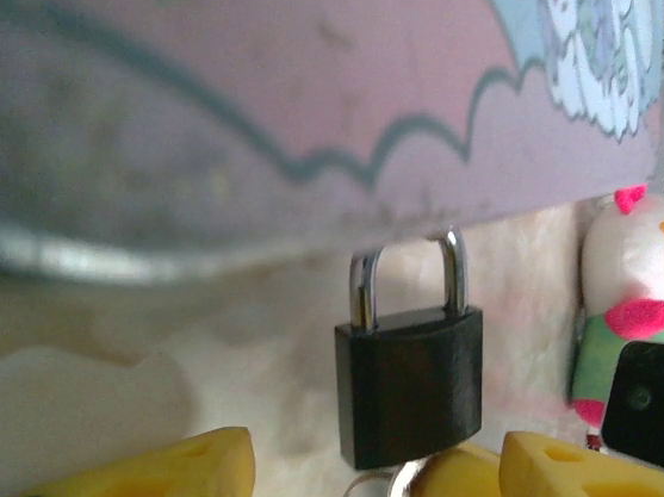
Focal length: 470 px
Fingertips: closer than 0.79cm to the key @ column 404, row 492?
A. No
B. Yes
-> A
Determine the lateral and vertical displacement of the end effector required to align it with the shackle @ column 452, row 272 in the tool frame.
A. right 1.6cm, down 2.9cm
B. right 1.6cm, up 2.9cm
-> B
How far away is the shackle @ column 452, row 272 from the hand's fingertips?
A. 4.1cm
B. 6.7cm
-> A
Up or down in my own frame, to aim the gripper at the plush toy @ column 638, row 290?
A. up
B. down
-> B
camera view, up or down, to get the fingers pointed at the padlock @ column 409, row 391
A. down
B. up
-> B
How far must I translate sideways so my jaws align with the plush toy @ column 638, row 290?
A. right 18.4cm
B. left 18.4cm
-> A
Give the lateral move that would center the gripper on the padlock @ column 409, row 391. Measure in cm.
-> right 0.6cm
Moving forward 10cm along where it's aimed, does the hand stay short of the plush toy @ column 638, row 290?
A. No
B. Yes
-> B
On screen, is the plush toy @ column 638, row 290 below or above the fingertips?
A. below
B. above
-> B
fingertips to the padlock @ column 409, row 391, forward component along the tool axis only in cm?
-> 0.6cm
